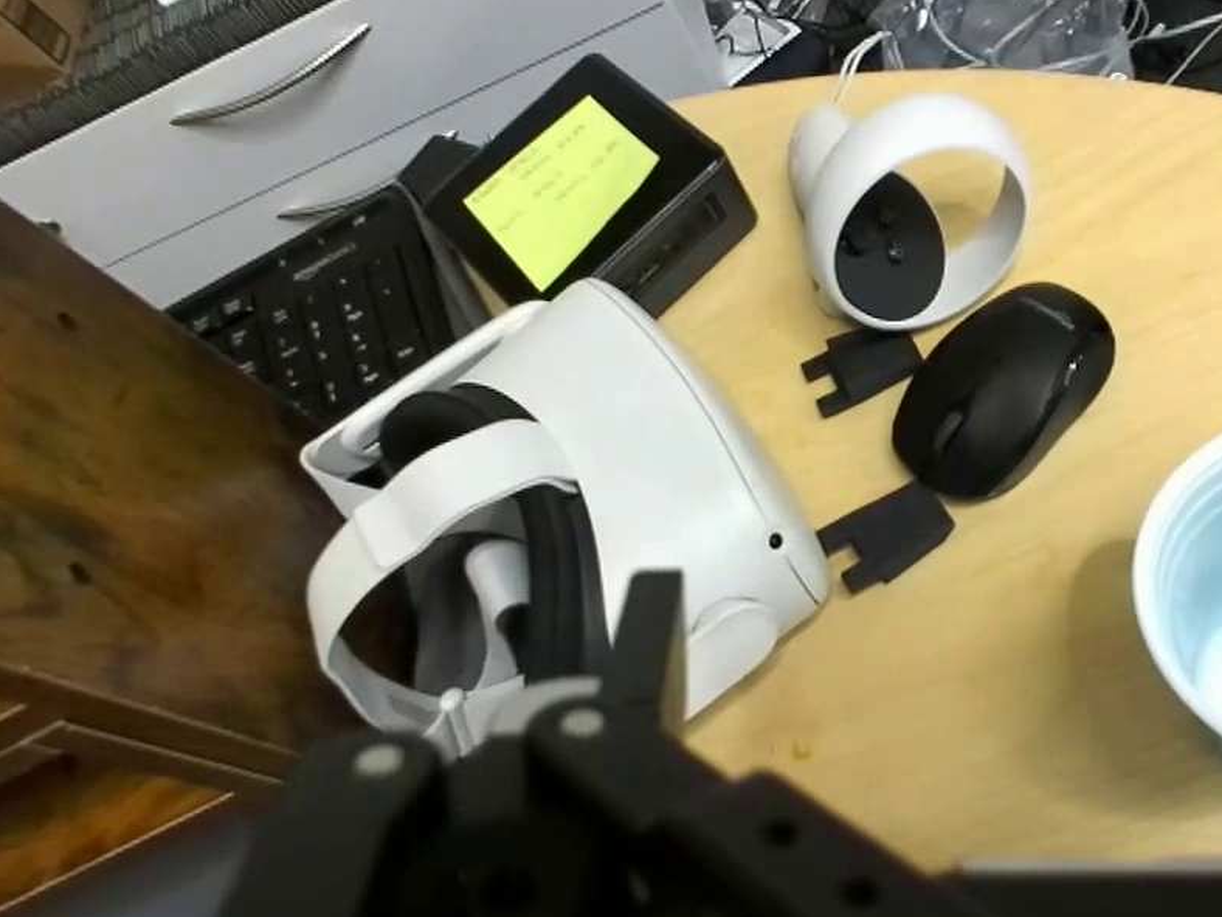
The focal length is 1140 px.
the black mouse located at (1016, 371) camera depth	0.425 metres
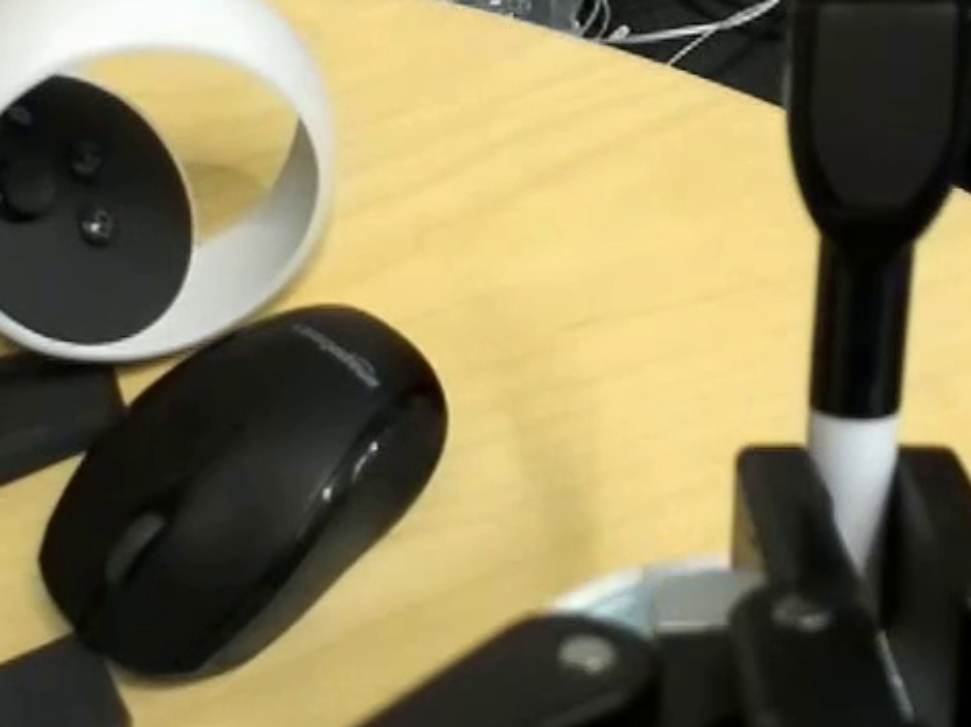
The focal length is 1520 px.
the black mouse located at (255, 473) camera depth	0.317 metres
